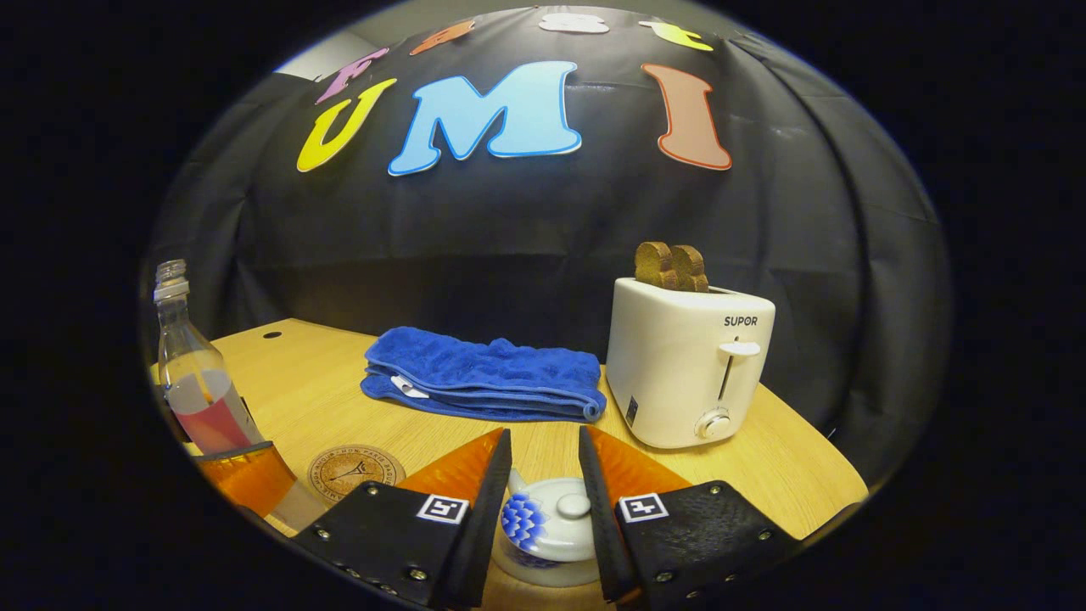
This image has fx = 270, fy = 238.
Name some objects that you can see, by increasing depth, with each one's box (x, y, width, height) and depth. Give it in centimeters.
- white toaster: [606, 277, 169, 171], 18.8 cm
- toast slice: [671, 245, 37, 48], 26.0 cm
- toast slice: [635, 242, 43, 47], 27.5 cm
- blue towel: [361, 327, 245, 96], 30.0 cm

